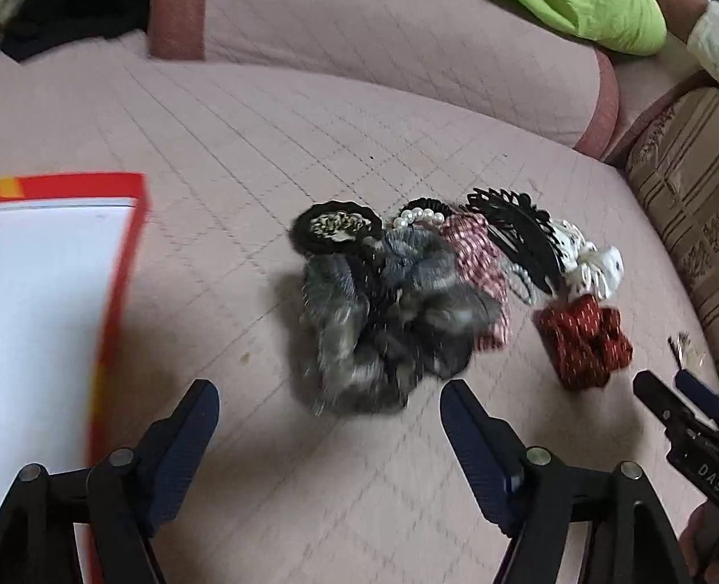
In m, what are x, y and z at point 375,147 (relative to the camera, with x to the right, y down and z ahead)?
(0.016, -0.135, 0.309)

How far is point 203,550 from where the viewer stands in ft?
0.394

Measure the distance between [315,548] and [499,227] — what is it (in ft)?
0.888

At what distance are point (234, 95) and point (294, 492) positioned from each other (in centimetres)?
35.5

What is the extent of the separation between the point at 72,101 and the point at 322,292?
1.214 feet

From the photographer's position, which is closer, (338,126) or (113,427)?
(113,427)

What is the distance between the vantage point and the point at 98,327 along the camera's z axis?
154 millimetres

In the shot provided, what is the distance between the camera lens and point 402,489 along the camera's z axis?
0.166m

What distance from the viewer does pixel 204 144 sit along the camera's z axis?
25.4 centimetres

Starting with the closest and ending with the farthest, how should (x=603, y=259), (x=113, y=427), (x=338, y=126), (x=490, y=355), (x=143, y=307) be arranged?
(x=113, y=427) < (x=143, y=307) < (x=490, y=355) < (x=603, y=259) < (x=338, y=126)

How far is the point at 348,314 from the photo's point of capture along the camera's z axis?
16.2 centimetres

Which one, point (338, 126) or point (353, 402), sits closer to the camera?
point (353, 402)

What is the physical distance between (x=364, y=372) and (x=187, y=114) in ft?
0.937

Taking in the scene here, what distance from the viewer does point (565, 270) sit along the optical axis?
0.271m

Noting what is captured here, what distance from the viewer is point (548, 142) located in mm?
476

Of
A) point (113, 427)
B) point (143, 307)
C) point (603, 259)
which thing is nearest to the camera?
point (113, 427)

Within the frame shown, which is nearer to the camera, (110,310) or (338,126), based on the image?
(110,310)

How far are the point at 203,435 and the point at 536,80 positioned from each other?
597 mm

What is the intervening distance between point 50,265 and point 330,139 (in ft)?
0.823

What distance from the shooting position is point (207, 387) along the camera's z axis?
9.9 cm

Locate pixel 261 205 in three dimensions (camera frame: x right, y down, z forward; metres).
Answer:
(-0.068, -0.061, 0.235)

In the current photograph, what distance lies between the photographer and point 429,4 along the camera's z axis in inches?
13.65

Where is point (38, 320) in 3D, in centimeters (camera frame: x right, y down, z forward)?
(-18.5, 1.7, 13.9)
